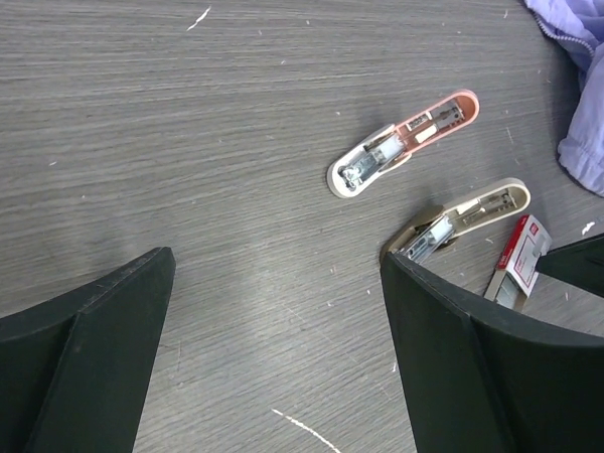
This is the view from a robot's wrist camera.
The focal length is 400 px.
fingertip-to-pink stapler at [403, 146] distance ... 0.174m.
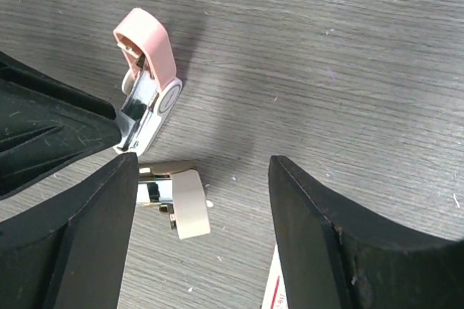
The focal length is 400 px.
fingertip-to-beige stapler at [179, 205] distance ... 0.041m.
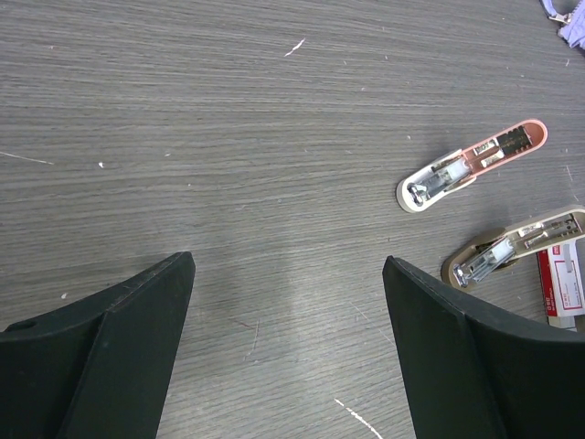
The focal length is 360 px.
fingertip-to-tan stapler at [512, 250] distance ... 0.220m.
